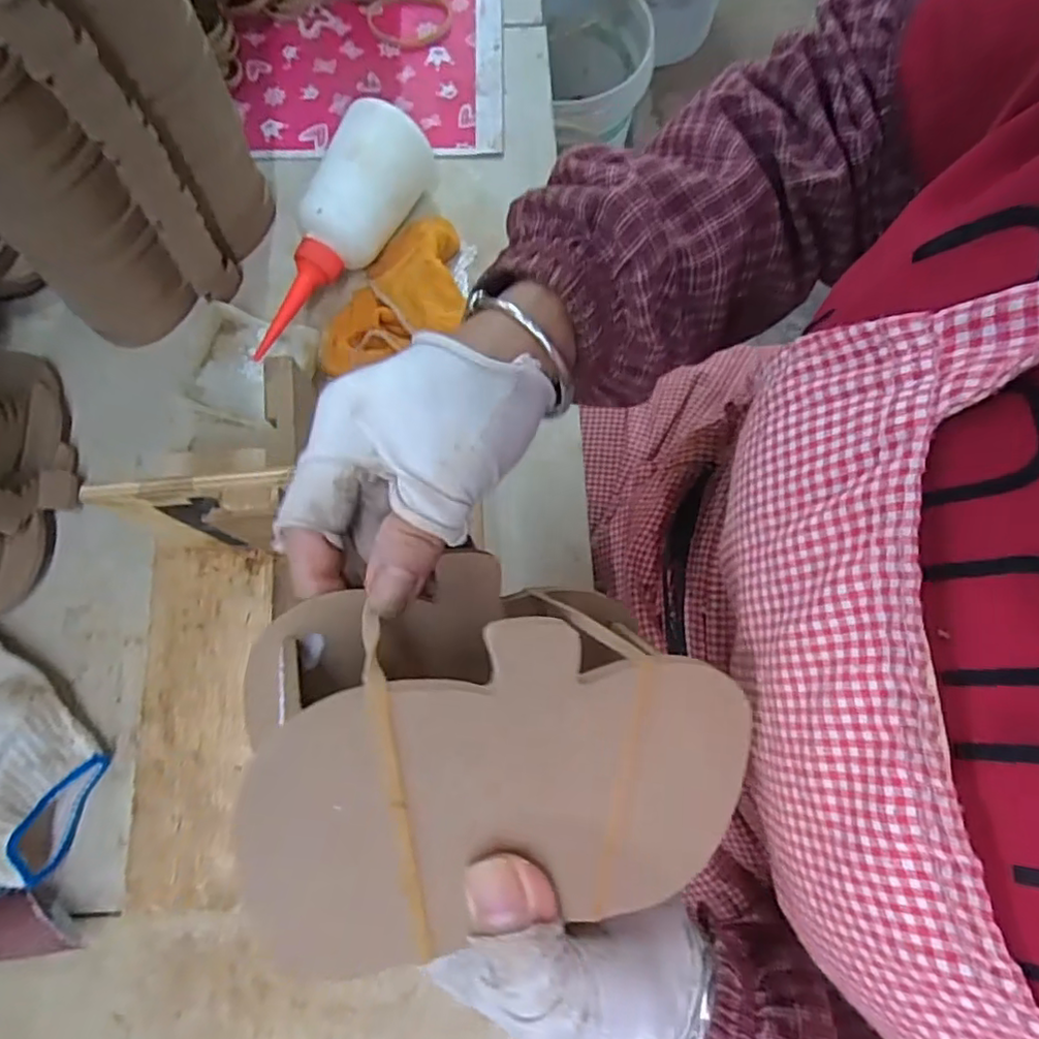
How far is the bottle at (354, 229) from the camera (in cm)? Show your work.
Opposite edges: (389, 103), (260, 362)
Real span ≈ 18.7 cm
Span in pixels = √((389 − 260)² + (362 − 103)²) = 289 px
Focal length ≈ 630 px
Distance from the camera = focal length × real span / span in pixels = 630 × 18.7 / 289 = 40.8 cm
